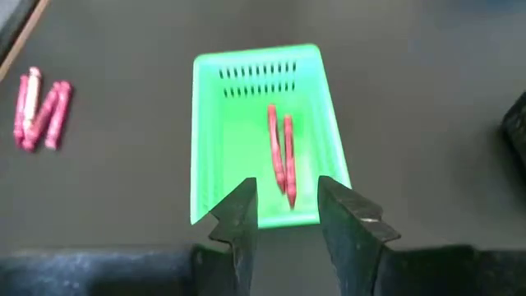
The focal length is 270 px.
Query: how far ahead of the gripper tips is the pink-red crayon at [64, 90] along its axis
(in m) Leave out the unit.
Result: 0.201
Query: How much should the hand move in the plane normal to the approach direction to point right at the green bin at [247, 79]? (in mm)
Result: left 25; up 27
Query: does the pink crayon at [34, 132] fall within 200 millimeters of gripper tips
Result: Nope.
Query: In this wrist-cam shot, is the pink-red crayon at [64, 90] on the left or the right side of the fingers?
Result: left
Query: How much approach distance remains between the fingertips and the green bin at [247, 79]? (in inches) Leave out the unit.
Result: 6.5
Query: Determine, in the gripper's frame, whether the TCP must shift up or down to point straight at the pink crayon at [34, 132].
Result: down
